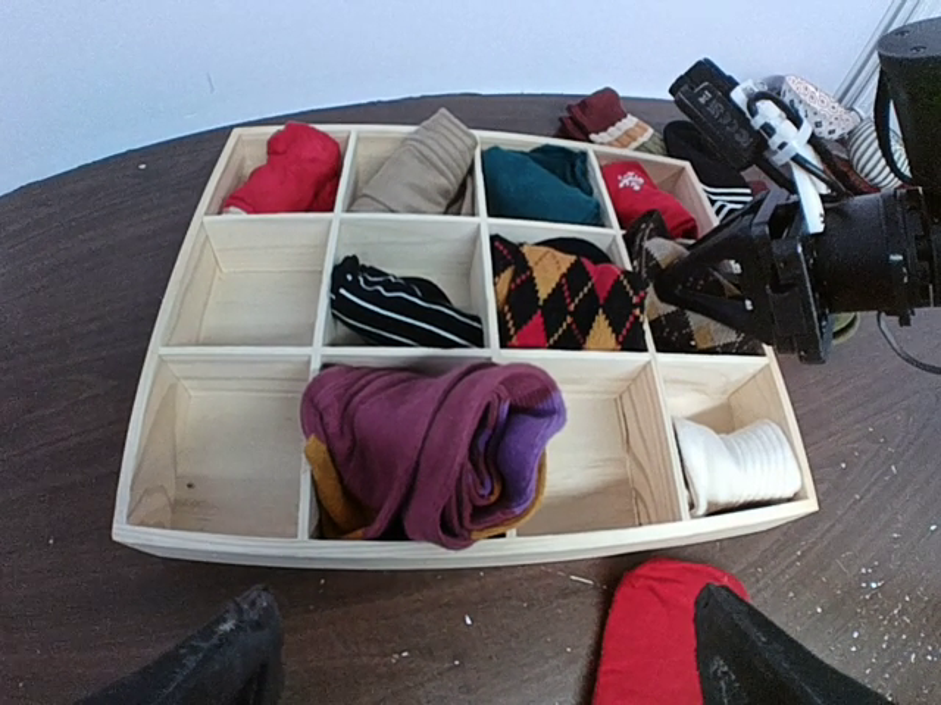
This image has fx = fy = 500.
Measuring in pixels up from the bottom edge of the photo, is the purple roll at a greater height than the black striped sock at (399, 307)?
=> No.
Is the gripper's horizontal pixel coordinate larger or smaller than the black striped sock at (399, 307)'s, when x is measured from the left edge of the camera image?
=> Larger.
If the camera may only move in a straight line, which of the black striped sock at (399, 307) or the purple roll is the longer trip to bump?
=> The black striped sock.
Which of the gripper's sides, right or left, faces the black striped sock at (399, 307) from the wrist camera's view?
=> Left.
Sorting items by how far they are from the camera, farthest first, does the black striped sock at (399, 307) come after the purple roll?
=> No.
